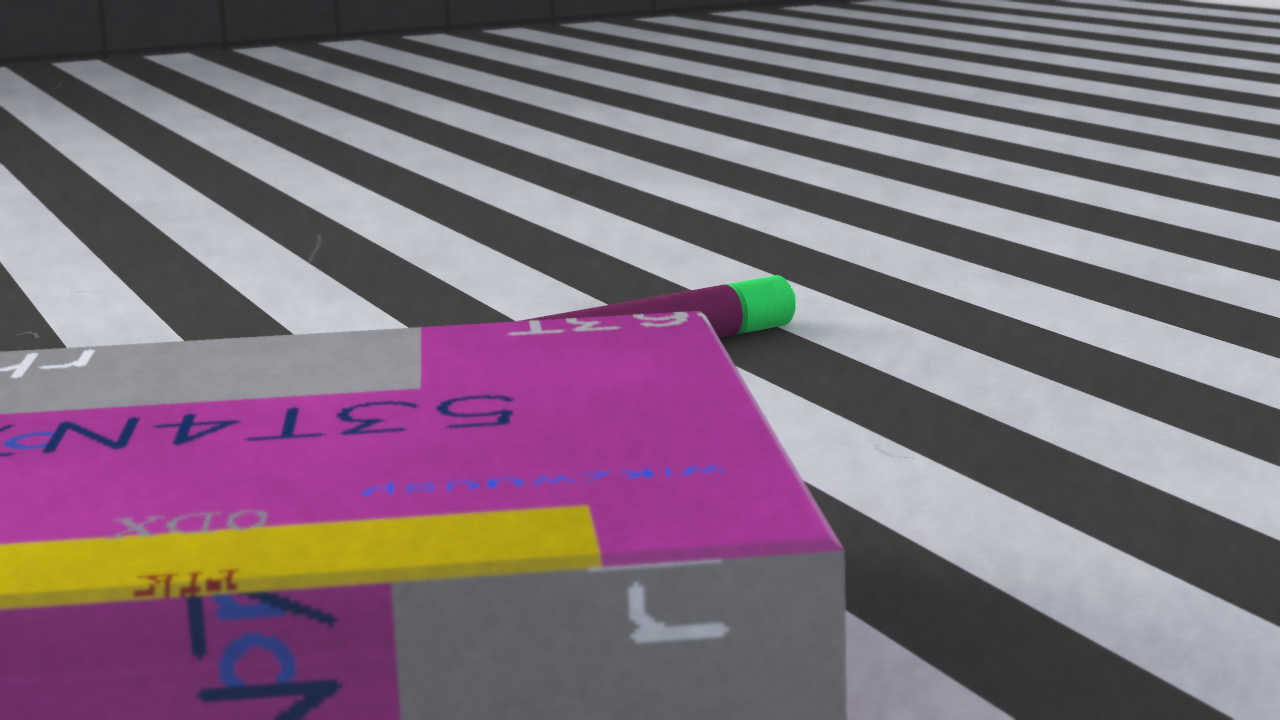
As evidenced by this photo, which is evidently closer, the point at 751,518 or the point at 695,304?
the point at 751,518

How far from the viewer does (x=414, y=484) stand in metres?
0.169

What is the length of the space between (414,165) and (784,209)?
0.116 m

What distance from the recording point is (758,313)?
325 millimetres

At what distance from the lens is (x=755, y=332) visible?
0.329m

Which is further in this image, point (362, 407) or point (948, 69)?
point (948, 69)

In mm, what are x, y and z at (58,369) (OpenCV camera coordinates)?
(-59, 1, 211)

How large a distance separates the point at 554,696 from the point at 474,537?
13 mm

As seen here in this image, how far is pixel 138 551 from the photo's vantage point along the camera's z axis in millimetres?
156

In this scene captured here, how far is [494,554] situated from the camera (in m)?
0.152

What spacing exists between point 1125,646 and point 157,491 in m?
0.093

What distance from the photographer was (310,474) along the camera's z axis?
6.82 inches

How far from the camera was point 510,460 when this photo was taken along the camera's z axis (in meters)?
0.175

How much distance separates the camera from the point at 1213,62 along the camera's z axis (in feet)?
2.151

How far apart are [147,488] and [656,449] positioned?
42mm

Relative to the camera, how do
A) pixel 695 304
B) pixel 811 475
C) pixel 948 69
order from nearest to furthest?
1. pixel 811 475
2. pixel 695 304
3. pixel 948 69

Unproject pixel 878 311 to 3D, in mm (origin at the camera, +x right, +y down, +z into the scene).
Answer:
(39, -8, 340)

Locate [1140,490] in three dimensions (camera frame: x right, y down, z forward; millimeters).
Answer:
(59, 15, 246)

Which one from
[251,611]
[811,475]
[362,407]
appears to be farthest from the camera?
[811,475]

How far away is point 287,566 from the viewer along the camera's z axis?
0.497 ft

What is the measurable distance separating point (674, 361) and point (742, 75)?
47.3 cm

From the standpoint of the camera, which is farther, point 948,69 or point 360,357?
point 948,69
